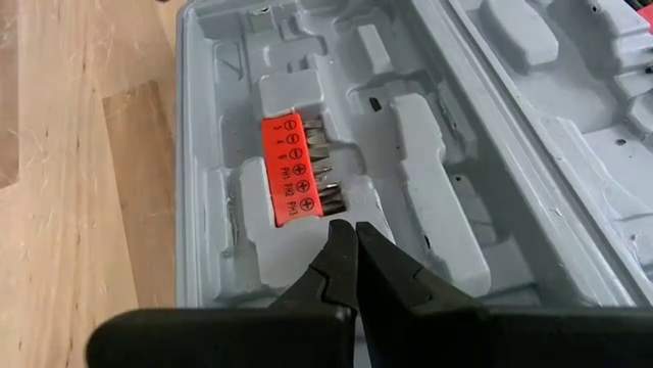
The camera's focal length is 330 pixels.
The physical width of the red bit holder comes out to 0.018 m.
The z-distance from the camera to the red bit holder is 0.126 m.
